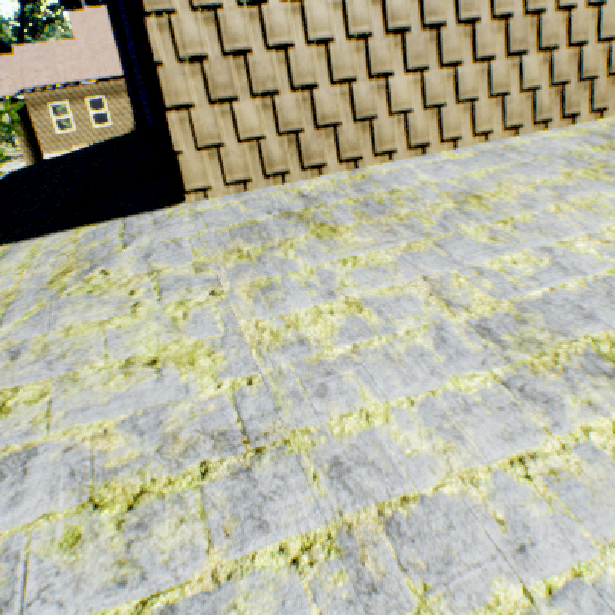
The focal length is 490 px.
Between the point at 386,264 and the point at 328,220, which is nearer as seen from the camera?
the point at 386,264

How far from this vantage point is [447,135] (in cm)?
421

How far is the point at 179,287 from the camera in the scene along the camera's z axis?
275 centimetres

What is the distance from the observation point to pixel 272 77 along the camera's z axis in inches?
139

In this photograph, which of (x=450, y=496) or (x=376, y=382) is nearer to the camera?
(x=450, y=496)

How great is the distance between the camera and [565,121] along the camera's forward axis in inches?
180

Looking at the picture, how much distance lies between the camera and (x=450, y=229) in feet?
10.2

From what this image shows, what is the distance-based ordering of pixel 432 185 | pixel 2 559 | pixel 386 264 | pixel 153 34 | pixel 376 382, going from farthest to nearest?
pixel 432 185 > pixel 153 34 > pixel 386 264 > pixel 376 382 > pixel 2 559

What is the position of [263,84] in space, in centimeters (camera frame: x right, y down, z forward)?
(-33, -163, 353)

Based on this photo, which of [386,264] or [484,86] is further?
[484,86]

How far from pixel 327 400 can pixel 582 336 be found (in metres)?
1.21

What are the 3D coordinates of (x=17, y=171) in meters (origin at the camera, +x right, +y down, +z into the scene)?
(-8.44, -3.95, 13.72)

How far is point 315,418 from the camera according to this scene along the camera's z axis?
1.94m

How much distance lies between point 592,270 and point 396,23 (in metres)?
2.37

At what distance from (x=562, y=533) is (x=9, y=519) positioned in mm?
1799

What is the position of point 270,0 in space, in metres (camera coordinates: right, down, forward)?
(-0.26, -2.13, 3.34)

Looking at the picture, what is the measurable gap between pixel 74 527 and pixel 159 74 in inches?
113

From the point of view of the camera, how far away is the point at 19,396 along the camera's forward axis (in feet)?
6.91

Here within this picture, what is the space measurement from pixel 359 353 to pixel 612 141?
3.46m

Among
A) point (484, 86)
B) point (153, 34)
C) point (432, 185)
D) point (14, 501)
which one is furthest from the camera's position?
point (484, 86)

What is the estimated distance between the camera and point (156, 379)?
216 cm

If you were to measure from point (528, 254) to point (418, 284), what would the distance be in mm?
715

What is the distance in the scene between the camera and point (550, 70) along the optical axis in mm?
4323
